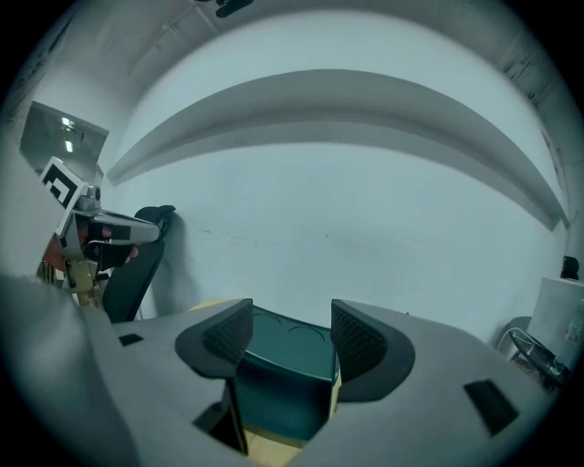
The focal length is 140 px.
Operator: Depth of point column 218, row 158 from the viewer in cm? Round it. Use a full sentence.
Robot: Point column 218, row 158 sits 50 centimetres from the camera.
Operator: What depth would a depth sensor at the camera report for point column 217, row 336 in cm? Round it. Use a full sentence.
Robot: The scene depth at point column 217, row 336 is 6 centimetres.
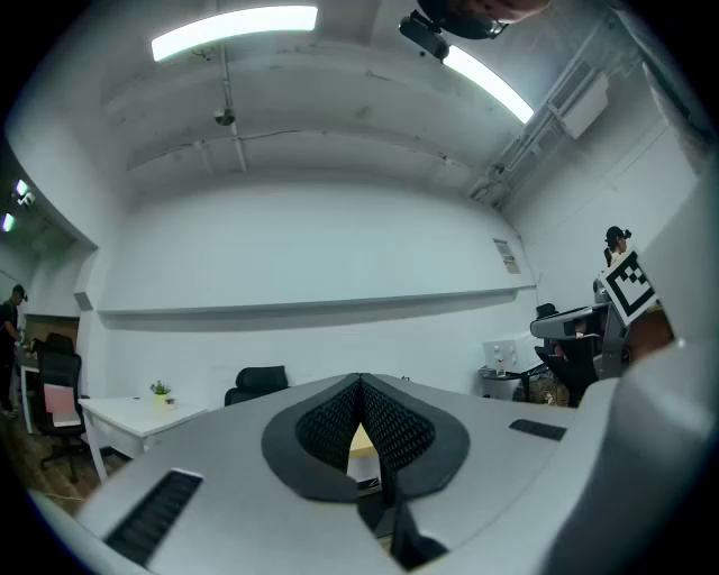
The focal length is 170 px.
Operator: Depth of point column 461, row 243 from the viewer in cm? Round it. Use a full sentence.
Robot: Point column 461, row 243 sits 179 centimetres from the camera.
Operator: What depth would a depth sensor at the camera report for point column 371, row 157 in cm? Round it. Use a full sentence.
Robot: The scene depth at point column 371, row 157 is 172 centimetres.
